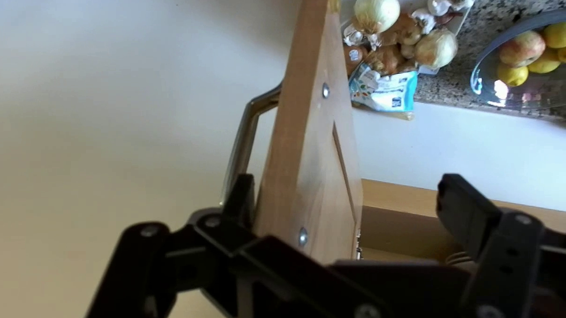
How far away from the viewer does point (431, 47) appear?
78.5 cm

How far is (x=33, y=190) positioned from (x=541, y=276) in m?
1.05

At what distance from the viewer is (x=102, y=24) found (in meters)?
1.09

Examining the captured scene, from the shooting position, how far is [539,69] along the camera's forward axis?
0.81m

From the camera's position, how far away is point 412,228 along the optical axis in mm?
531

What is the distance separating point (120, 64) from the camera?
3.365 feet

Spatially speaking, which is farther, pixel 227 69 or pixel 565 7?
pixel 227 69

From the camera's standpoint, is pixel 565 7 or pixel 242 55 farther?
pixel 242 55

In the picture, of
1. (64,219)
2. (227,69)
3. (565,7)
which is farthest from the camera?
(227,69)

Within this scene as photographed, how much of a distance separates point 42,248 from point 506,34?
1153 millimetres

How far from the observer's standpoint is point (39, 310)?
755 mm

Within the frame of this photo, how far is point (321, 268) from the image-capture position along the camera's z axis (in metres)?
0.09

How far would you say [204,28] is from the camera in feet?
3.50

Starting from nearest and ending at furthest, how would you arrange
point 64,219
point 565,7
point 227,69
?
point 565,7 → point 64,219 → point 227,69

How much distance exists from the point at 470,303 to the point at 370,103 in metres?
0.84

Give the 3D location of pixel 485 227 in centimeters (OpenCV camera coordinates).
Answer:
(7.4, 2.5, 12.5)

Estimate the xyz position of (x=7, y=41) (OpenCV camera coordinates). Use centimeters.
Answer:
(-86.2, -36.7, 107.6)

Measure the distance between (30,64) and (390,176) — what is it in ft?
3.60

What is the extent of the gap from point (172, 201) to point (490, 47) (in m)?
0.82

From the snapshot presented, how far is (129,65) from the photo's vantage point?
3.351ft

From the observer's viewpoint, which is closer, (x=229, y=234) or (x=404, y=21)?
(x=229, y=234)

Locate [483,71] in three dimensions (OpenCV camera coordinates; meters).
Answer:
(0.475, -0.209, 0.814)

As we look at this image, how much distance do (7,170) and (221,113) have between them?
1.880 feet
